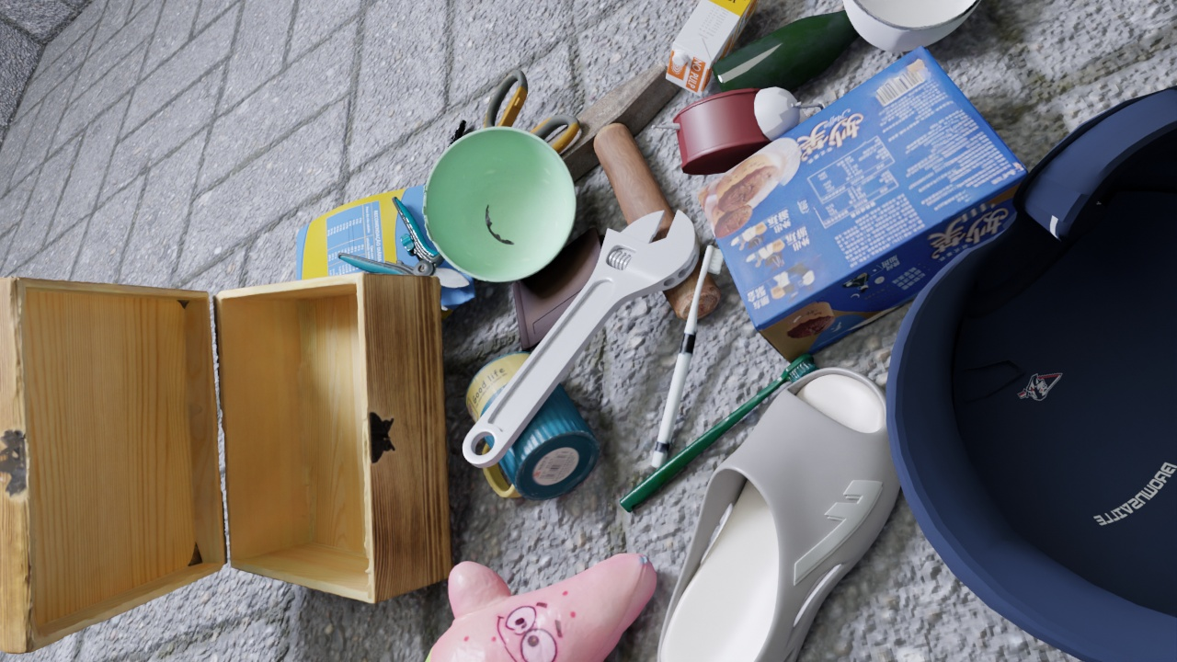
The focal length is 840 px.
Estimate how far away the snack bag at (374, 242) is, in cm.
92.0
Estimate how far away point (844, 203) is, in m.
0.61
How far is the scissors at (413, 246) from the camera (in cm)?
86.3
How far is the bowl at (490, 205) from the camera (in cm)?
84.3
